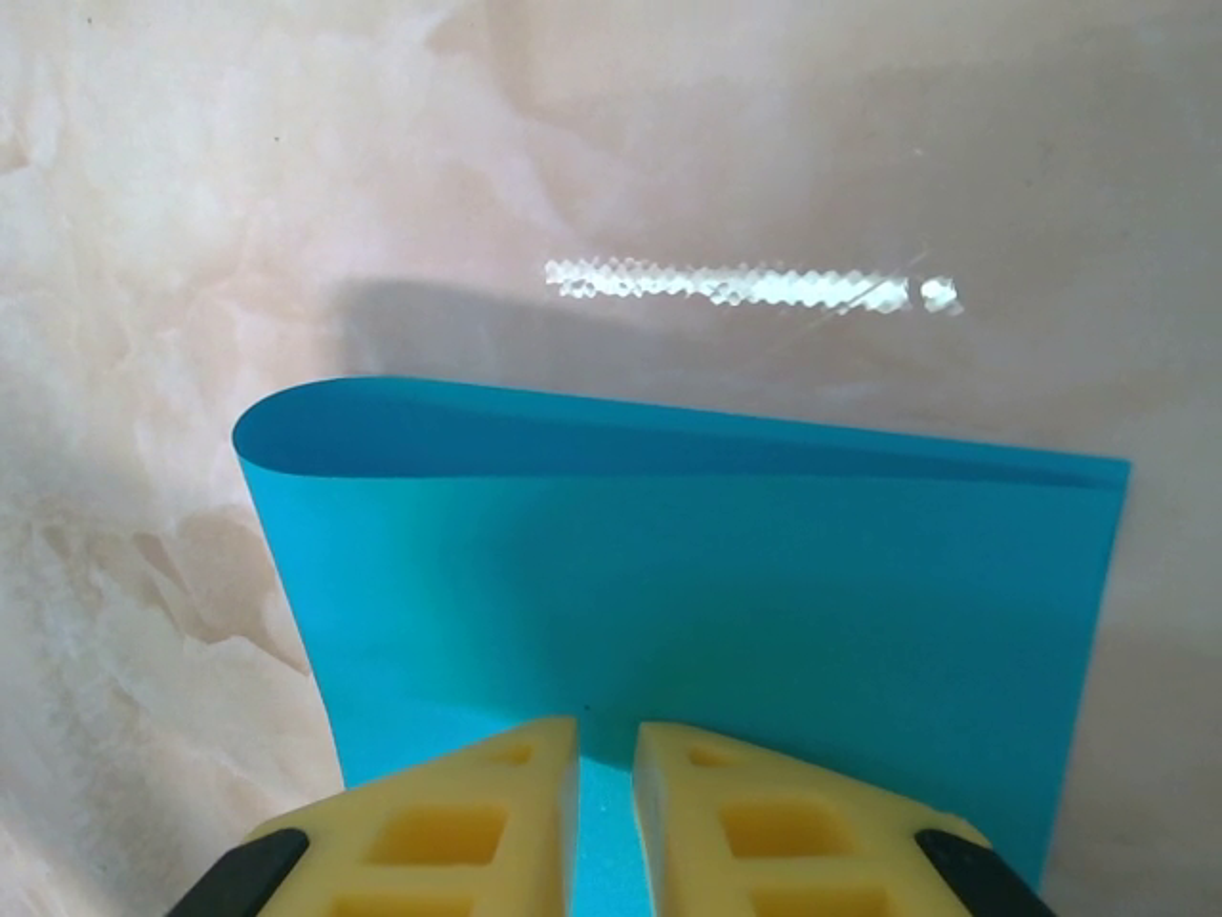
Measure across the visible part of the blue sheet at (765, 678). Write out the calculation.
Physical size ≈ 9.6 cm
Endpoints: (298, 624), (1075, 714)
Size in pixels = √((1075 - 298)² + (714 - 624)²) = 782 px
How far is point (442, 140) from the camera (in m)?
0.08
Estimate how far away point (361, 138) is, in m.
0.09
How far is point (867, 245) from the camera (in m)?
0.07
